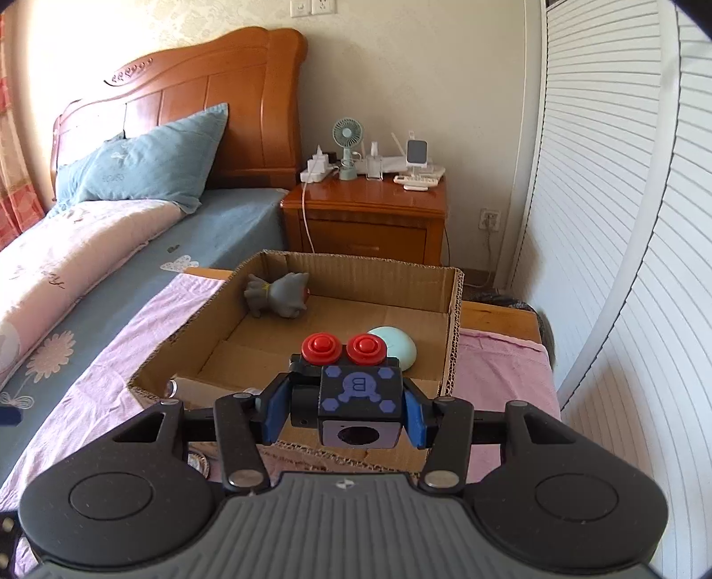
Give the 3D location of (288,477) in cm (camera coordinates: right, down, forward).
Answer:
(-1.1, 3.3, 5.7)

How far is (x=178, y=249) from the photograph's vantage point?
0.78m

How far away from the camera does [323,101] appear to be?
3.474ft

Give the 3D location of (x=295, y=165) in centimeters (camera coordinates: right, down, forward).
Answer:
(-17.5, -48.3, 105.8)

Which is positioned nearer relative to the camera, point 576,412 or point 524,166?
point 576,412

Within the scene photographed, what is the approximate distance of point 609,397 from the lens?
0.40m

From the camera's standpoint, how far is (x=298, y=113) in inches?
39.33

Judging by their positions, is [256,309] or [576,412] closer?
[256,309]

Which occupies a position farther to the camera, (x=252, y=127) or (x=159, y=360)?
(x=252, y=127)

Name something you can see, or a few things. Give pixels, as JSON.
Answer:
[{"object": "open brown cardboard box", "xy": [452, 312]}]

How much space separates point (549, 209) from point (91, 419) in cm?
116.9

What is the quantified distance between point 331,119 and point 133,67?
1045 mm

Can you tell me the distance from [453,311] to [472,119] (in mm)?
1015

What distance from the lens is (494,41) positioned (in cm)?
78.0

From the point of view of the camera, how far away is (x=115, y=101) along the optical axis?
1.09 metres

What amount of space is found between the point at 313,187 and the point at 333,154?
21.3 centimetres

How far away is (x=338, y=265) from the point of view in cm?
39.6

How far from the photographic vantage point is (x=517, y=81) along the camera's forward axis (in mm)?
846
